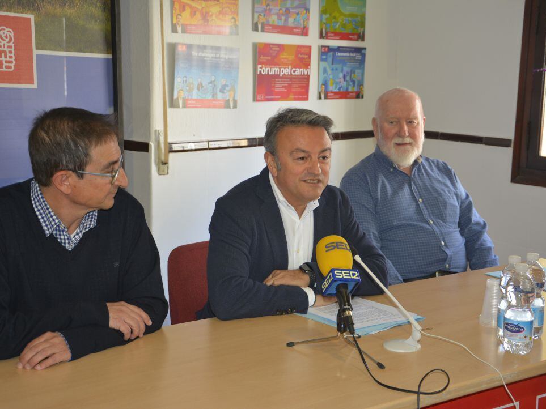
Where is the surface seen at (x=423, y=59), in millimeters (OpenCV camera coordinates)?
(1076, -1041, 4431)

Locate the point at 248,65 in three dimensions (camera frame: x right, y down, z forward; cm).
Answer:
(-14, -82, 368)

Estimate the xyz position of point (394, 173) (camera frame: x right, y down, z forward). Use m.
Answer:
(0.60, -0.15, 3.04)

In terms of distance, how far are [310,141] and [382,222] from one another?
892 millimetres

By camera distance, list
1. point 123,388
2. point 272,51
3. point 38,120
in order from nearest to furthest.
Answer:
point 123,388, point 38,120, point 272,51

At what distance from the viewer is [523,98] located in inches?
151

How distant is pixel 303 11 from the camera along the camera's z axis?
3910mm

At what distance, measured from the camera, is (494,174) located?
403cm

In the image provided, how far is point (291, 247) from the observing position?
2.25m

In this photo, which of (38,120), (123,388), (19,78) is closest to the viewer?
(123,388)

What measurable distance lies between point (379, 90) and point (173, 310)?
9.22ft

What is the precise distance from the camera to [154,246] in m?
2.06

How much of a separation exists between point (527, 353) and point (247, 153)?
233 centimetres

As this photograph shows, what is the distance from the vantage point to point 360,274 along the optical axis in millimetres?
2173

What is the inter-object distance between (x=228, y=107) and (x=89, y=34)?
86 cm

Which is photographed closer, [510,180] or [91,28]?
[91,28]

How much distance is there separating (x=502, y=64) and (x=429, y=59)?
592 millimetres

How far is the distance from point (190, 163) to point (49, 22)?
1.01m

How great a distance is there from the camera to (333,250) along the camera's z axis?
183 centimetres

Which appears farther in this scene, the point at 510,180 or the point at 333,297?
the point at 510,180

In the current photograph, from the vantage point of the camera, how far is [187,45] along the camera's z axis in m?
3.33

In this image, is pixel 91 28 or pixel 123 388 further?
pixel 91 28

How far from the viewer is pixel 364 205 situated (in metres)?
2.91
